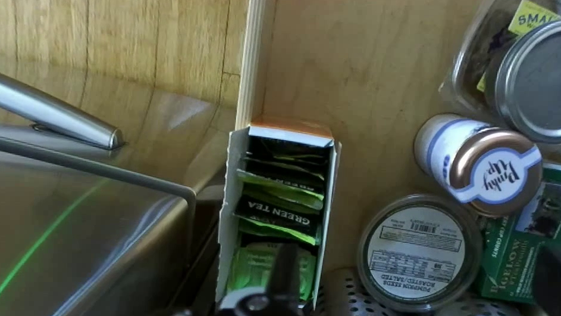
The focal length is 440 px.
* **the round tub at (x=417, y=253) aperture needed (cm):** 11.8
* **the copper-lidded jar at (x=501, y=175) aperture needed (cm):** 6.0
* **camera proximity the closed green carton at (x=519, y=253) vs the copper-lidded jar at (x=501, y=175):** copper-lidded jar
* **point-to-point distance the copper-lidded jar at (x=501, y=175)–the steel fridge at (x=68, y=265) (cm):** 28.6
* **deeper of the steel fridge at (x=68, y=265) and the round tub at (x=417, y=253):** round tub
